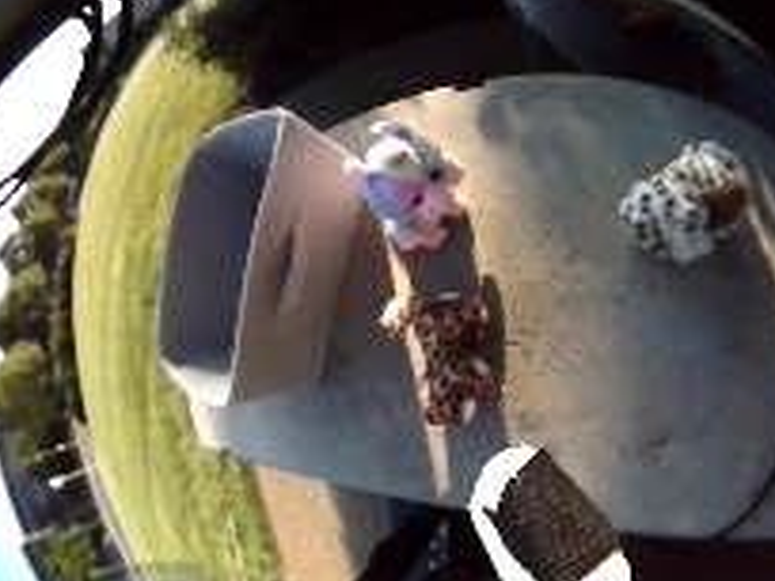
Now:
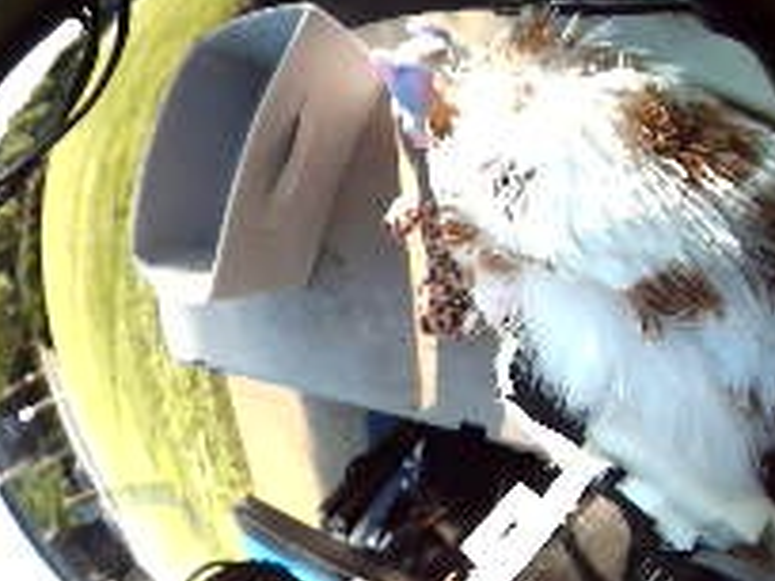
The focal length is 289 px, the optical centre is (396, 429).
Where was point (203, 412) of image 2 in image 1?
[233, 495]
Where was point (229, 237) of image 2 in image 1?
[242, 352]
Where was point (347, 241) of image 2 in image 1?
[352, 337]
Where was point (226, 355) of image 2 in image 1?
[251, 445]
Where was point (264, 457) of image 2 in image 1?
[293, 541]
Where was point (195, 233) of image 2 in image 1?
[216, 335]
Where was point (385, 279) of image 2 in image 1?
[389, 372]
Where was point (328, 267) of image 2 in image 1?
[337, 364]
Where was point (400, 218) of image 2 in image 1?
[394, 320]
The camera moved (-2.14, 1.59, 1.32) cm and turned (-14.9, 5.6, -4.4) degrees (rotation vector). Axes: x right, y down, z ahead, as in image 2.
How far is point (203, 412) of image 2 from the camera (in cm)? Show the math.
Same point in image 1: (233, 495)
Lens distortion: too large to triangulate
Depth by eye ≈ 168.5 cm
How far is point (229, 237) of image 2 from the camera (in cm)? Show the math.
Same point in image 1: (242, 352)
Lens distortion: too large to triangulate
Depth by eye ≈ 22.0 cm
